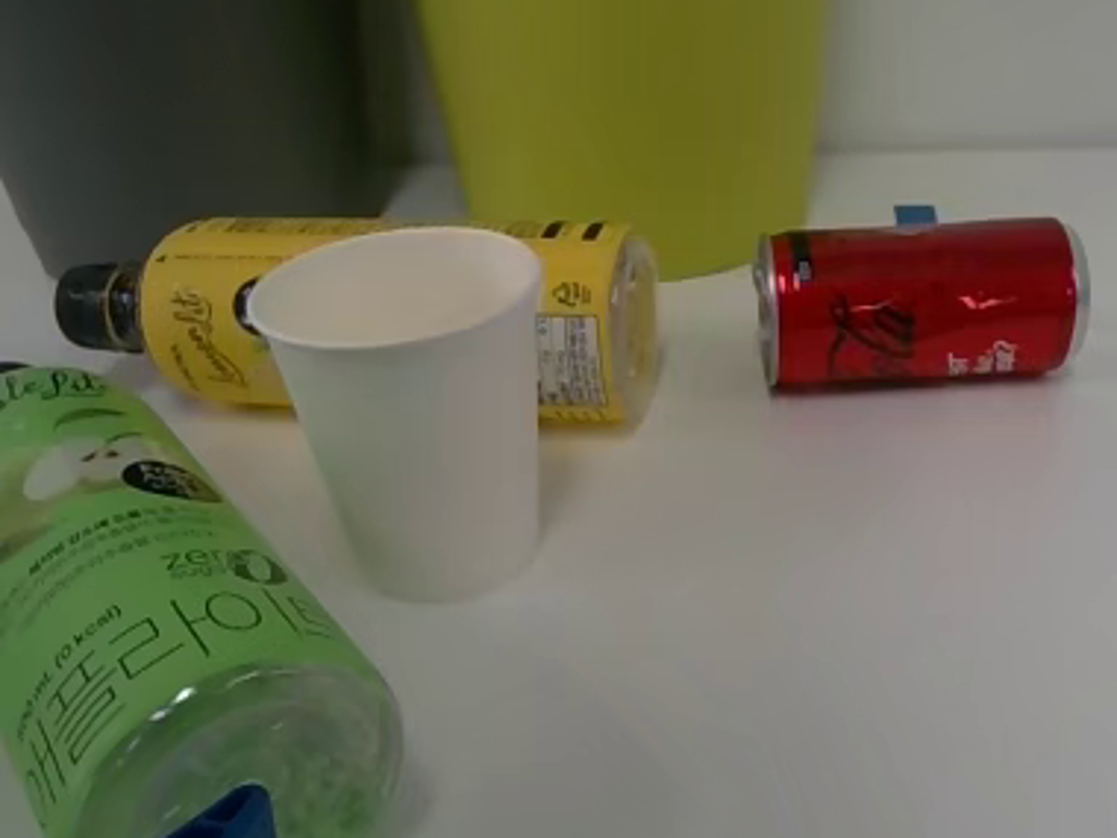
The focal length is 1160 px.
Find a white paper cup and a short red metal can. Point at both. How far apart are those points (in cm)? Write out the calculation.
White paper cup: pixel (421, 404), depth ≈ 26.7 cm
Short red metal can: pixel (921, 298), depth ≈ 37.1 cm
Difference in the image plane ≈ 14.1 cm
Depth difference = 37.1 - 26.7 = 10.4 cm
Total distance = sqrt(difference in the image plane^2 + depth difference^2) = sqrt(14.1^2 + 10.4^2) = 17.5 cm
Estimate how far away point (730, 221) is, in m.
0.487
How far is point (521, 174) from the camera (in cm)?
47.4
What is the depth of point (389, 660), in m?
0.290
